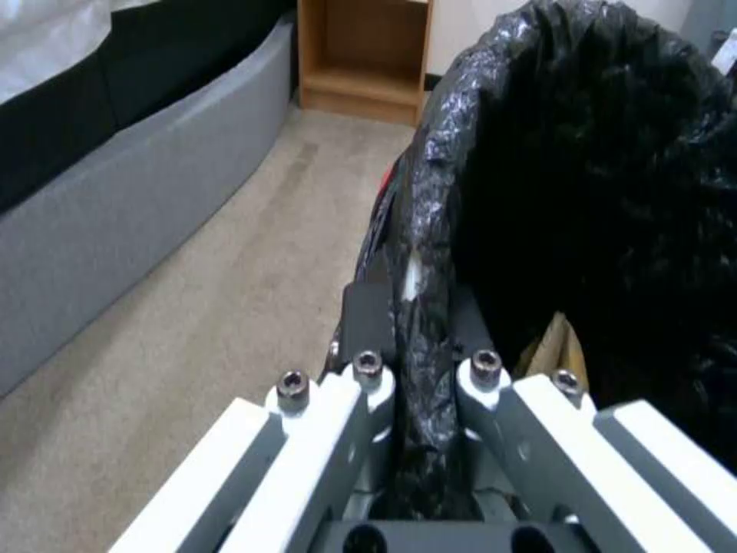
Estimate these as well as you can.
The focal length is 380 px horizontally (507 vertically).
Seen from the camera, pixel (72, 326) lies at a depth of 534 mm.
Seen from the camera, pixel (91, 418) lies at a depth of 470 mm.
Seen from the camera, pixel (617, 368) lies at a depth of 229 mm.
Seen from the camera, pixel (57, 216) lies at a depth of 485 mm.
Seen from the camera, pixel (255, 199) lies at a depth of 824 mm.
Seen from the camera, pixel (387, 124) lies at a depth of 1160 mm.
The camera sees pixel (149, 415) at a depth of 478 mm.
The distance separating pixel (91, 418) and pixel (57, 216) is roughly 202 mm.
